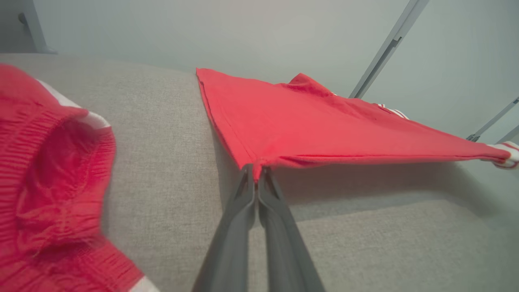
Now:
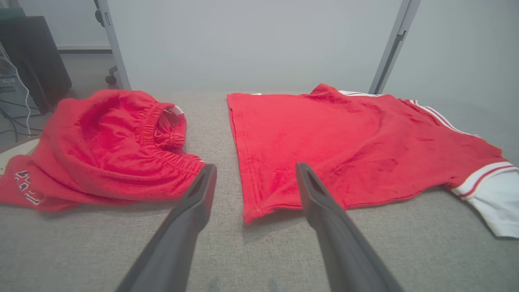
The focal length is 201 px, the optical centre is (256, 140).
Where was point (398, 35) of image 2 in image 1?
[393, 40]
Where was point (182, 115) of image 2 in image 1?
[106, 129]
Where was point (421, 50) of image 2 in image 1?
[407, 61]
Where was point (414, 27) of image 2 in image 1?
[409, 36]
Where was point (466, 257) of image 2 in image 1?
out of view
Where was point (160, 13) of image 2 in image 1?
out of view
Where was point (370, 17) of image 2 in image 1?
[374, 13]
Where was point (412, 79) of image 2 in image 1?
[390, 89]
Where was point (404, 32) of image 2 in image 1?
[400, 38]
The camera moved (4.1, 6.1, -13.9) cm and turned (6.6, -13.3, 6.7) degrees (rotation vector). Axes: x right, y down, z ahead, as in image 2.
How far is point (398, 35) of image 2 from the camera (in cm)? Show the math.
In image 1: (393, 40)
Lens distortion: too large to triangulate
Estimated depth ≈ 70.4 cm
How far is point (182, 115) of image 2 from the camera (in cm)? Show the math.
In image 1: (106, 129)
Lens distortion: small
With the camera's turn undone = (106, 129) rotated by (-6.6, 13.3, -6.7) degrees = (169, 165)
Shift in y = 165 − 115 = 50 px
Pixels from centre = 165 − 140 = 25 px
Depth = (focal length × move down − pixels from centre × move ahead) / shift = (201 × 6.1 − 25 × (-13.9)) / 50 = (1226.1 − (-347.5)) / 50 = 1573.6 / 50 = 31.5 cm
